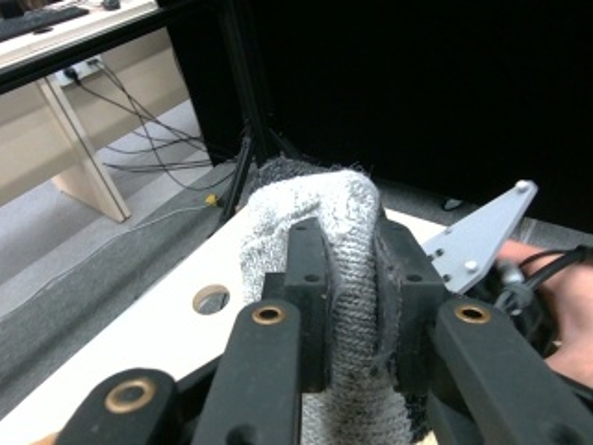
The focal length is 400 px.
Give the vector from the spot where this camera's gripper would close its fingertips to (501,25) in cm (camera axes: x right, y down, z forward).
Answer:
(43.6, -44.2, 74.7)

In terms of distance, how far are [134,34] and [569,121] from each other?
1090mm

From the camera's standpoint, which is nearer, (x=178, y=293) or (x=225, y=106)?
(x=178, y=293)

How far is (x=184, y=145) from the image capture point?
2.042m

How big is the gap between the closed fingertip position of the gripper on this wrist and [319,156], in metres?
1.380

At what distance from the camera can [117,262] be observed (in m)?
1.508

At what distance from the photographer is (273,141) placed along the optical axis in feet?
4.826

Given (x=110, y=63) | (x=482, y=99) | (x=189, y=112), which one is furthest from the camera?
(x=189, y=112)

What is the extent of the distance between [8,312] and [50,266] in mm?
215

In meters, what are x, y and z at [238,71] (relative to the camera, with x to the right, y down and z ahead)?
(-0.180, -0.469, 1.256)

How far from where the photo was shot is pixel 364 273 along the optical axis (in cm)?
9.5

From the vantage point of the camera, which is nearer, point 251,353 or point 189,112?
point 251,353

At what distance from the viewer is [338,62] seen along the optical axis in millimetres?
1178

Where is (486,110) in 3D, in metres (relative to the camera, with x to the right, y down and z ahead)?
(0.480, -0.283, 0.993)

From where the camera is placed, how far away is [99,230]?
1676mm

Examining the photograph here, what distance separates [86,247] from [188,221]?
0.406m

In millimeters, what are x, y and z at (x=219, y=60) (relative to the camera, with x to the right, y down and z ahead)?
(-268, -568, 1418)

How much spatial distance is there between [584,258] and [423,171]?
1079 mm

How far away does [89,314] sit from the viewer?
1.338 metres

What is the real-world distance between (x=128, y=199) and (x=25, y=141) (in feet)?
1.663

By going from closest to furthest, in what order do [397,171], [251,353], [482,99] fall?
1. [251,353]
2. [482,99]
3. [397,171]

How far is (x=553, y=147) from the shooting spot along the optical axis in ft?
3.107

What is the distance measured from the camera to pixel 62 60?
0.945 m

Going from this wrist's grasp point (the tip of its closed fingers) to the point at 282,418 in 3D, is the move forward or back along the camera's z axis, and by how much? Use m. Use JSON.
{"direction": "back", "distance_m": 0.063}

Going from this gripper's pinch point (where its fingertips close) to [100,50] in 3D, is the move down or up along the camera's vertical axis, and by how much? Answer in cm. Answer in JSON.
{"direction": "up", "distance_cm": 42.9}

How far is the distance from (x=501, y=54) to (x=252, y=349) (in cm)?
104.0

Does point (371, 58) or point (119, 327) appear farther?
point (371, 58)
